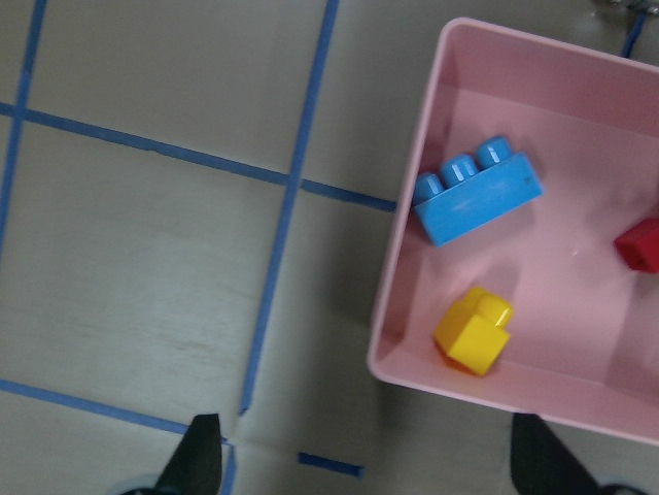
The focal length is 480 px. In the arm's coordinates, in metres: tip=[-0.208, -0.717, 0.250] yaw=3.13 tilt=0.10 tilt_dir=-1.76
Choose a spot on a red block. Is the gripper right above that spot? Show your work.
Red block: at (636, 244)
Spot straight below the gripper: (344, 309)
Offset right in the image ≈ 0.238 m
Offset up in the image ≈ 0.052 m
Image right, in the arm's axes = (cos(yaw), sin(yaw)) = (cos(3.13), sin(3.13)) = (-1.000, 0.012)
Image up, in the arm's axes = (-sin(yaw), cos(yaw)) = (-0.012, -1.000)
Move = offset right × image right + offset up × image up = 0.238 × (-1.000, 0.012) + 0.052 × (-0.012, -1.000) = (-0.239, -0.049) m
Target = tip + move = (-0.208, -0.717) + (-0.239, -0.049) = (-0.447, -0.766) m
Distance to move = √((-0.239)² + (-0.049)²) = 0.244 m
Lined up (within 0.02 m)? 0.244 ≥ 0.02, so no
